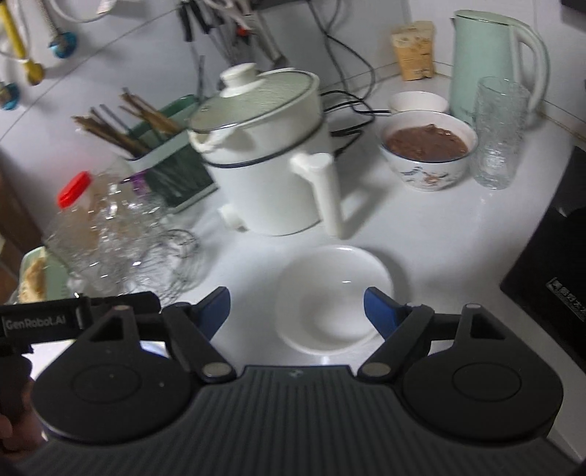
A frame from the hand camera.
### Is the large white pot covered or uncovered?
The large white pot is covered with a lid.

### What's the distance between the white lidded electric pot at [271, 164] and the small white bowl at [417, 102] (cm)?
35.0 cm

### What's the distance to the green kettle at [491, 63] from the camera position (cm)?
29.5 cm

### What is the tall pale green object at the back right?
It is a pale green kettle or jug with a handle.

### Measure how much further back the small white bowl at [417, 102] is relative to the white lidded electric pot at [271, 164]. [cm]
16.4 cm

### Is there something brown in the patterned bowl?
Yes, there is.

